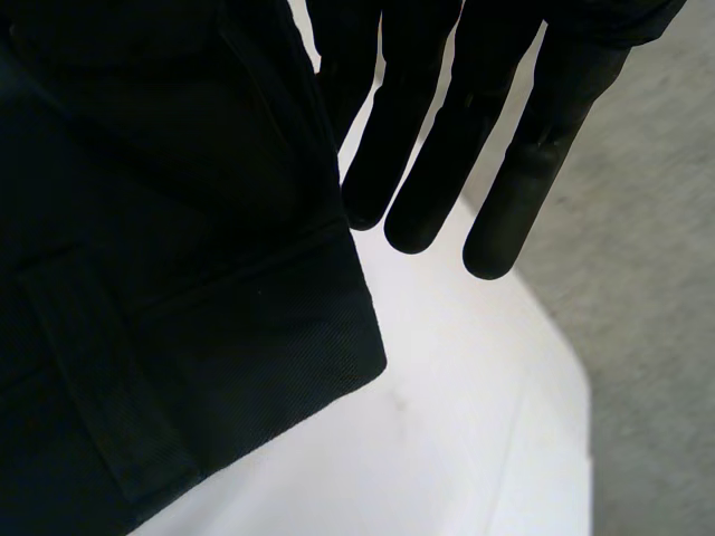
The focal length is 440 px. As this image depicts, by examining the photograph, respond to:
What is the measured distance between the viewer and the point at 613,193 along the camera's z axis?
1.784 feet

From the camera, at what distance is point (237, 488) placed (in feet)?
0.666

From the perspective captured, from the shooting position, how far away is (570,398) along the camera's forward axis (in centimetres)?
54.3

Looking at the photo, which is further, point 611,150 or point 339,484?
point 611,150

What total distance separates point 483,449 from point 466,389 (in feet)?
0.163

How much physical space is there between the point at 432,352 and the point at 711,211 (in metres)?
0.397

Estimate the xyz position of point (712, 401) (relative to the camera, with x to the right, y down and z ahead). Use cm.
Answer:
(47.2, 18.1, 57.4)

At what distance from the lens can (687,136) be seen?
49.1cm

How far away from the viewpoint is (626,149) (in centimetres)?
52.1

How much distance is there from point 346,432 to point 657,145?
0.494m

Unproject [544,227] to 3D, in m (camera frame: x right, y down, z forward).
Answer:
(0.259, -0.050, 0.595)

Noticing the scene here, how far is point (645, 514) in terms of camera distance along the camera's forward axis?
674mm

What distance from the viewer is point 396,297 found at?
1.220 feet

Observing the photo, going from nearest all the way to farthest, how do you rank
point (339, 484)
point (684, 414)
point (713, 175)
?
point (339, 484) → point (713, 175) → point (684, 414)

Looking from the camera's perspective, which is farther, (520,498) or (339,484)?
(520,498)

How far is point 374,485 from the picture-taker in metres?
0.258

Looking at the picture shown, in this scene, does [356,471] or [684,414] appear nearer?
[356,471]

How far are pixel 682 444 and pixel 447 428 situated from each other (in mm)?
497

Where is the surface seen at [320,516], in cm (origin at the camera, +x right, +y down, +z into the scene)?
(-1.7, 12.9, 22.4)

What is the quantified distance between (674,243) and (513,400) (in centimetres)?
30.1

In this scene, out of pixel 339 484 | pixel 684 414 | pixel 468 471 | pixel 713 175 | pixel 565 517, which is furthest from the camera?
pixel 684 414

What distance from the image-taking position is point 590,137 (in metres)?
0.534

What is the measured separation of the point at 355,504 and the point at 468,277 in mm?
312
